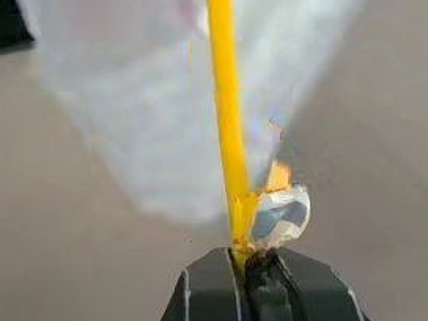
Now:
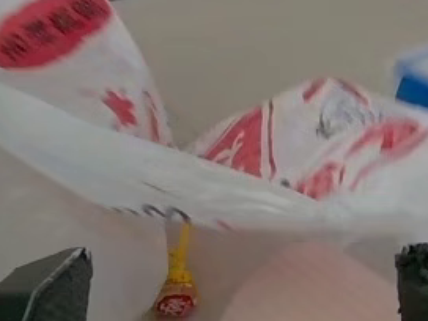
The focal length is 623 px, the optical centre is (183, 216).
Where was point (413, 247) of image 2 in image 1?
on the gripper
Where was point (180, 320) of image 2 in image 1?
out of view
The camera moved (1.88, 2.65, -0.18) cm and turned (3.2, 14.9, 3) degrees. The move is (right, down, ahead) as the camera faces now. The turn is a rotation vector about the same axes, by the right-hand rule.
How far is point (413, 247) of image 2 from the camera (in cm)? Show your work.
Same point in image 1: it moves with the camera, so can't triangulate
Depth by eye ≈ 9.9 cm
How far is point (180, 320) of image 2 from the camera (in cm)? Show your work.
Same point in image 1: out of view, so can't triangulate
Depth by eye ≈ 29.6 cm
